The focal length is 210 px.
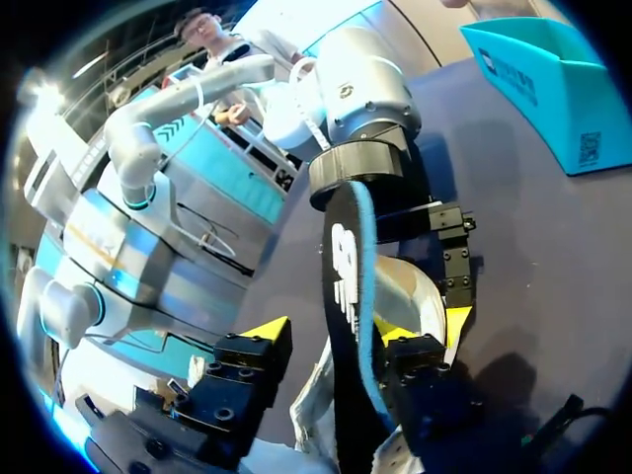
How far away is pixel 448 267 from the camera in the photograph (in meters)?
0.135

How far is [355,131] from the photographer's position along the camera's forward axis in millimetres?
167

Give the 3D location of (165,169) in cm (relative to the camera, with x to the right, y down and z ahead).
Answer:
(-177.1, -79.1, 161.6)

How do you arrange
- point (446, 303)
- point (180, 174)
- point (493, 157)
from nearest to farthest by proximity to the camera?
point (446, 303), point (493, 157), point (180, 174)

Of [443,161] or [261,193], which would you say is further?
[261,193]

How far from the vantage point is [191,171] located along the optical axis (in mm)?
1839

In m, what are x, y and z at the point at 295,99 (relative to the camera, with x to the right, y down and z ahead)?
(-0.041, -0.173, 0.206)

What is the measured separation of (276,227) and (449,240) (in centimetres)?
48.9

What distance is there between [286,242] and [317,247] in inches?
4.84

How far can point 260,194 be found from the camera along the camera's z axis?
2.478 metres

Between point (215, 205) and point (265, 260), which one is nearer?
point (265, 260)

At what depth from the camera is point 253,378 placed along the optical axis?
0.064m

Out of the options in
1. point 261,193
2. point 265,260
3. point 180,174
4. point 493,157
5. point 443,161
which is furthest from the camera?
point 261,193

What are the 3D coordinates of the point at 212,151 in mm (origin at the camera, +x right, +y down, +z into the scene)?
(-1369, -1068, 1987)

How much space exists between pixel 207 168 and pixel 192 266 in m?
1.850

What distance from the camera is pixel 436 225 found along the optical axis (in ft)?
0.437

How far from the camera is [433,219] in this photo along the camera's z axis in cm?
13.5

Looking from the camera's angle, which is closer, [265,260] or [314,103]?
[314,103]

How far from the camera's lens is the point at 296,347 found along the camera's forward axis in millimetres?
282

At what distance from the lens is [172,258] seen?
0.569 m

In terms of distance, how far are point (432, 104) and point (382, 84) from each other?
0.325 m

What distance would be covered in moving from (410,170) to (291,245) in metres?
0.354

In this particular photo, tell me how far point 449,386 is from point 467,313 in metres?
0.086
